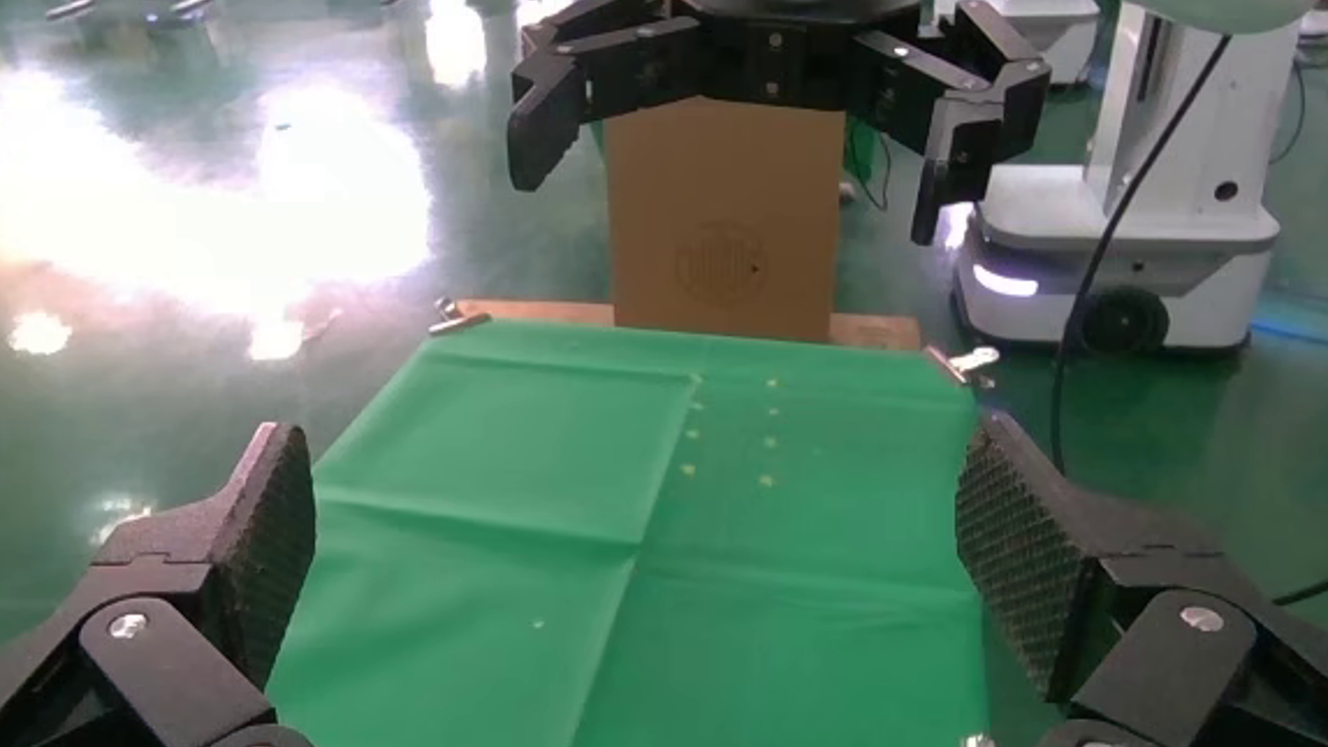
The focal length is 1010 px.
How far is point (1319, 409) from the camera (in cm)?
193.1
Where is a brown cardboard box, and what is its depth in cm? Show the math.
Pixel: (719, 165)
Edges: (611, 208), (838, 225)
Apparent span = √((838 - 611)² + (225 - 208)²) = 228 px
Physical span ≈ 33.5 cm
Distance = focal length · physical span / apparent span = 1010 · 33.5 / 228 = 148.4 cm
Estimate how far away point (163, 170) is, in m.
3.321
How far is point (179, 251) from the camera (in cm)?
283.4
